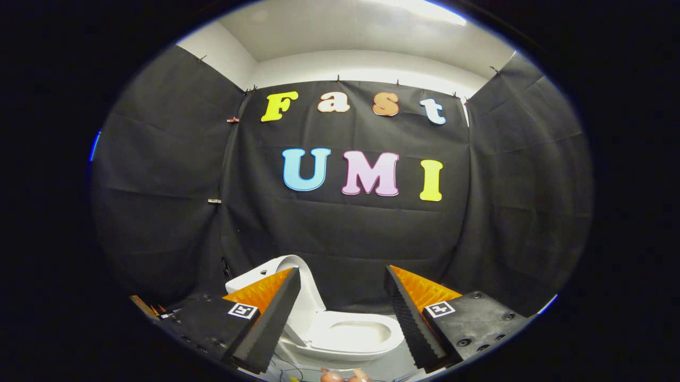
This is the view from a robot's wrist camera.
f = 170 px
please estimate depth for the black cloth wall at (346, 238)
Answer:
38.2 in.
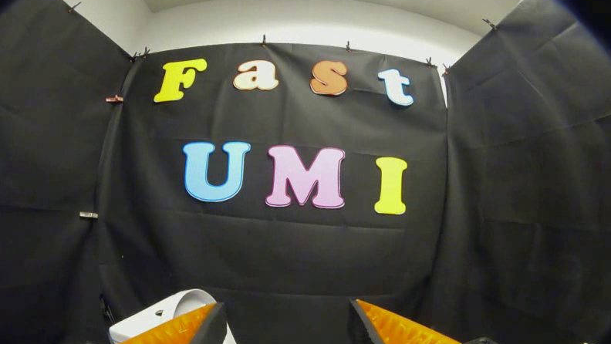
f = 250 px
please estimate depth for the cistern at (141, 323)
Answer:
14.3 in.
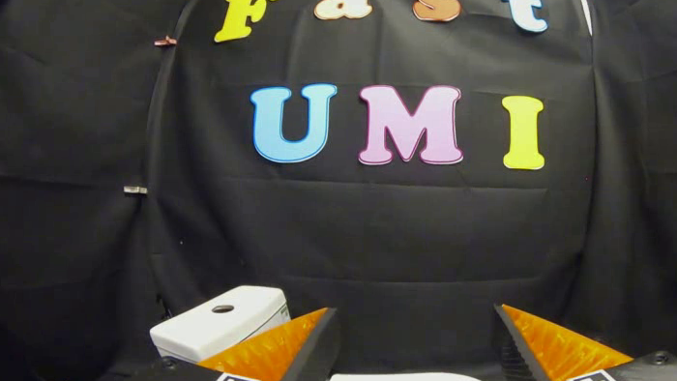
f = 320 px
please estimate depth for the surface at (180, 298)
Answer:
41.1 in.
